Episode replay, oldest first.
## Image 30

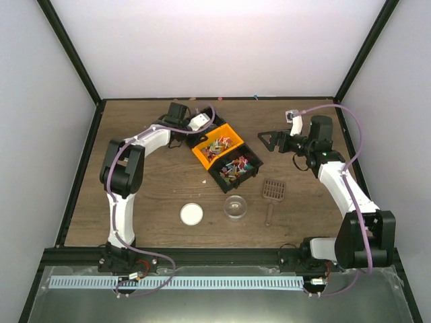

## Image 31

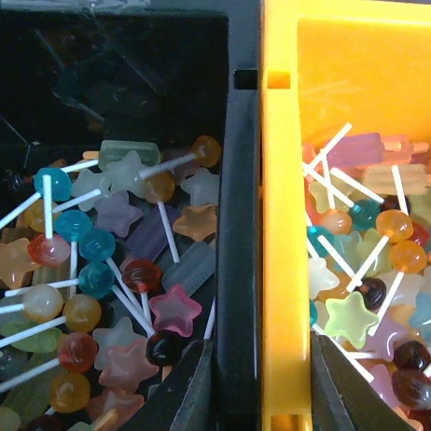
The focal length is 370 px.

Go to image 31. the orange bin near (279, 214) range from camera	8.8 cm
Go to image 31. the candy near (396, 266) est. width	1.4 cm
